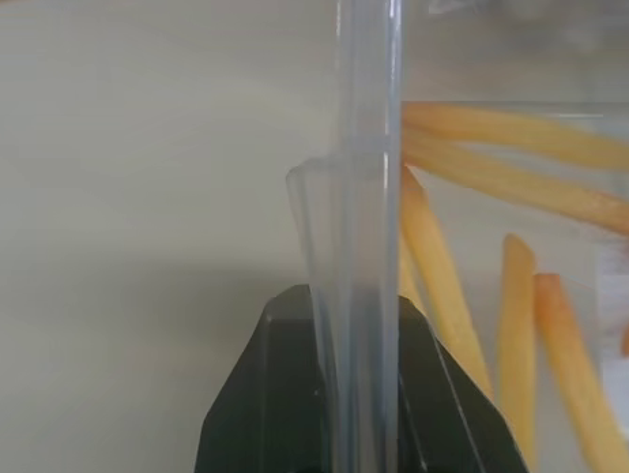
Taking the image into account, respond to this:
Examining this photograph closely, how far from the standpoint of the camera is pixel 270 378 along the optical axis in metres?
0.067

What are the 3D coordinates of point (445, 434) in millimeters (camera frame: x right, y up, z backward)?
(16, -23, -63)

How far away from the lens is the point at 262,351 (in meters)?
0.072

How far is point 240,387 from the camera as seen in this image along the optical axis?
0.069 m

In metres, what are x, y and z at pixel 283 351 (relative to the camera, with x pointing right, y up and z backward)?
(-0.004, -0.015, -0.071)

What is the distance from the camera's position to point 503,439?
0.217ft

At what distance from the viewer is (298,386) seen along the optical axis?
0.065 metres

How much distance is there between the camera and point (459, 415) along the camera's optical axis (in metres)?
0.066

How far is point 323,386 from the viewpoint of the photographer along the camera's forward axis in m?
0.064

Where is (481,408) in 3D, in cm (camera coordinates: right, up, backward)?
(2.2, -2.2, -6.9)

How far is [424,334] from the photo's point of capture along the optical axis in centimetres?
7.8

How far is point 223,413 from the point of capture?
6.6 centimetres
